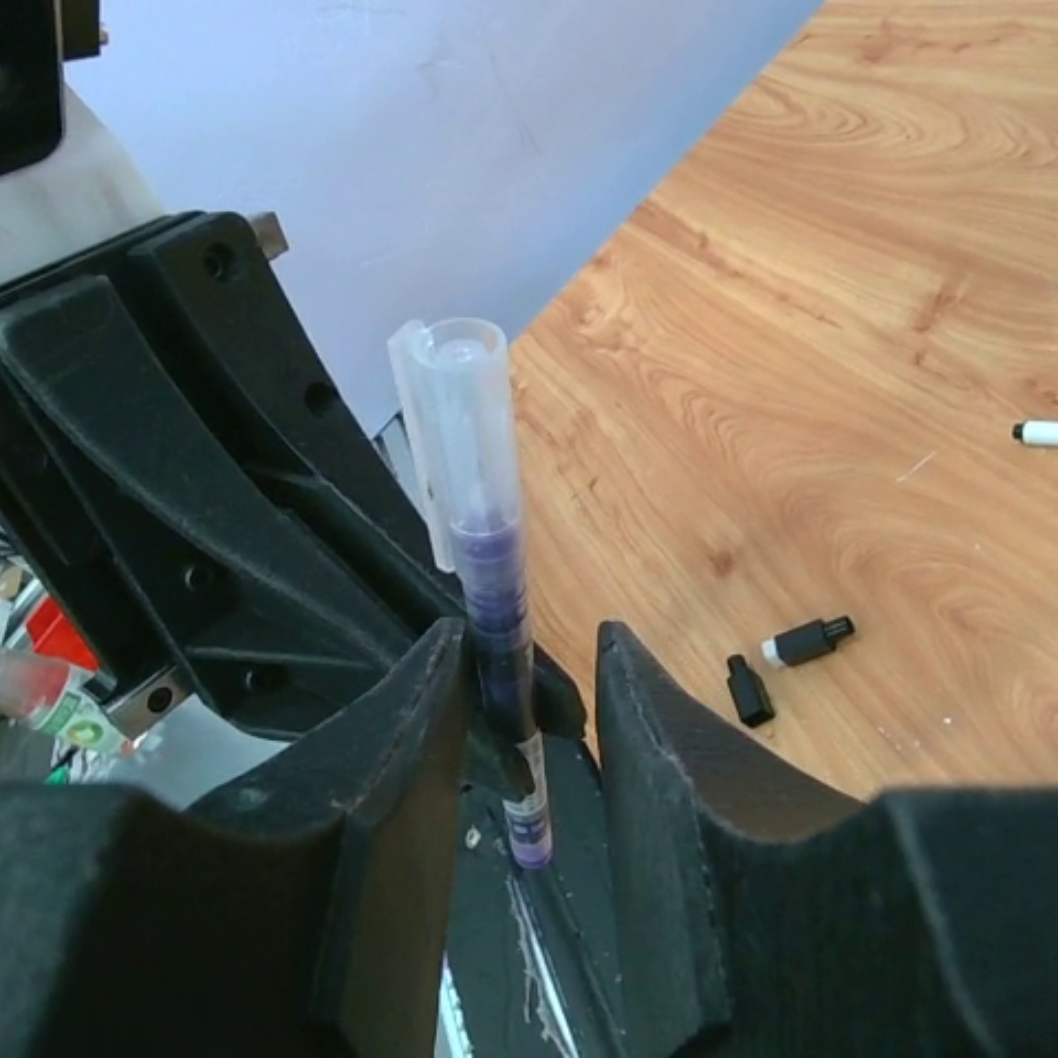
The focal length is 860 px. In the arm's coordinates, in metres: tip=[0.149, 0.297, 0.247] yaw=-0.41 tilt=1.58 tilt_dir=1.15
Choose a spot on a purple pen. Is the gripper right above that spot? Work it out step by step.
Purple pen: at (497, 585)
Going straight down, the gripper lands at: (528, 654)
Gap right in the picture ≈ 0.012 m (as if seen from straight overhead; perspective puts the point's pixel left of the landing spot)
Gap up in the picture ≈ -0.003 m
Picture right, in the arm's axes = (cos(yaw), sin(yaw)) = (cos(-0.41), sin(-0.41)) = (0.917, -0.399)
Picture up, in the arm's axes = (-sin(yaw), cos(yaw)) = (0.399, 0.917)
Move = gap right × picture right + gap up × picture up = 0.012 × (0.917, -0.399) + (-0.003) × (0.399, 0.917) = (0.010, -0.008) m
Target = tip + move = (0.149, 0.297) + (0.010, -0.008) = (0.159, 0.289) m
Distance to move = √(0.010² + (-0.008)²) = 0.013 m
Lined up (within 0.02 m)? 0.013 < 0.02, so yes
